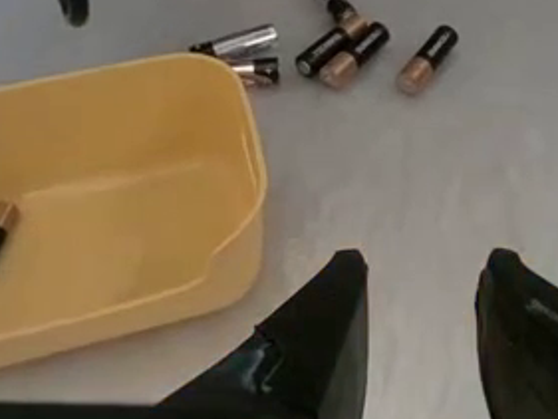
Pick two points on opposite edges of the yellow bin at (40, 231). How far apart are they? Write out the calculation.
True size ≈ 11.0 cm
Opposite edges: (0, 87), (66, 349)
Size in the image = √((66 - 0)² + (349 - 87)²) = 270 px
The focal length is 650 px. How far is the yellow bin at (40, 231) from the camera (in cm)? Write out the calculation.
Depth = focal length × true size / size in the image = 650 × 11.0 / 270 = 26.5 cm
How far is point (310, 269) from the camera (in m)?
0.275
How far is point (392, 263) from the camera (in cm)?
27.6
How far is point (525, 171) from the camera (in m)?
0.306
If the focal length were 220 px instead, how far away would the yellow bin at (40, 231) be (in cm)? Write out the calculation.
Depth = focal length × true size / size in the image = 220 × 11.0 / 270 = 9.0 cm
